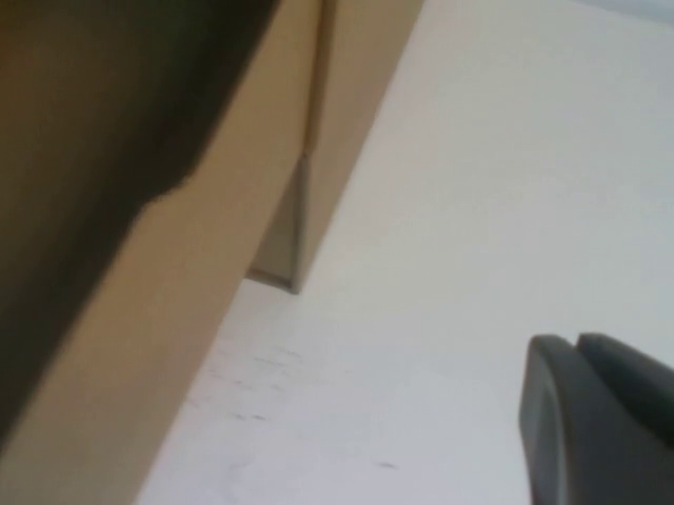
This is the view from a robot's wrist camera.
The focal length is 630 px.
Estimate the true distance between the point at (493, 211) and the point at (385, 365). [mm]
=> Around 146 millimetres.
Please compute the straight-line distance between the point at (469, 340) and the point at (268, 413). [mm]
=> About 135 millimetres apart.
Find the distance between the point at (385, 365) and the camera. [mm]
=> Depth: 396 millimetres.
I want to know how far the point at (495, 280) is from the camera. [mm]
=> That's 432 millimetres.
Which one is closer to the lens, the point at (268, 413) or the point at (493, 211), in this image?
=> The point at (268, 413), I think.
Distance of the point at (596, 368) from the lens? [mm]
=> Approximately 99 millimetres.
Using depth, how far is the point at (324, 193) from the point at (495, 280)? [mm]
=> Around 140 millimetres, point to point.
